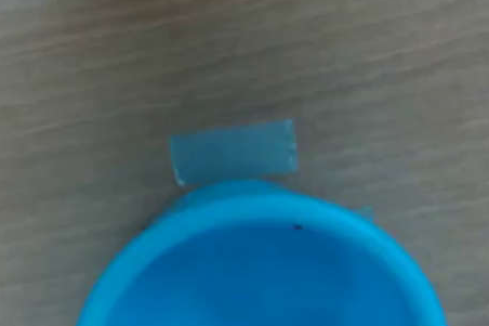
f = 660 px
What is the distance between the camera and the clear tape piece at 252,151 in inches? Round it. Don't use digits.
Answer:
nine inches
